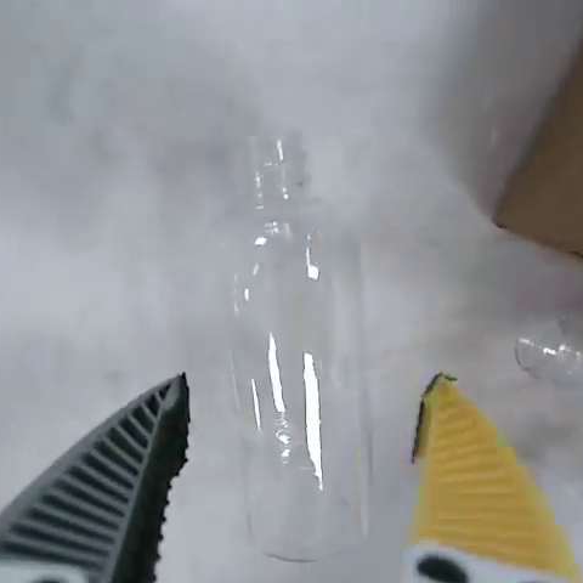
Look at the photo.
Measured against the cardboard box located at (558,201), does the bottle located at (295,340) sit left or right in the frame?
=> left
Is the bottle broader than 0.02 metres? Reply YES or NO.
=> YES
Image-space vertical direction needed to move the bottle onto the cardboard box located at (558,201): up or down?
=> up
